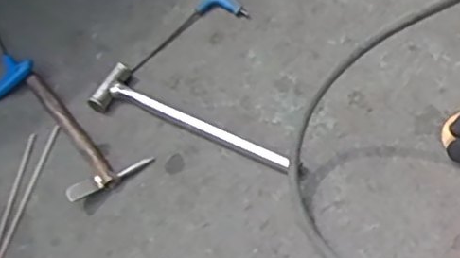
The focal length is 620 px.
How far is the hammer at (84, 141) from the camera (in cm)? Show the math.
Edge pixels: (26, 79), (147, 166)
Actual size across the view ≈ 21.0 cm
Size in pixels = √((147 - 26)² + (166 - 79)²) = 149 px
Distance from the camera = focal length · actual size / size in pixels = 620 · 21.0 / 149 = 87.4 cm
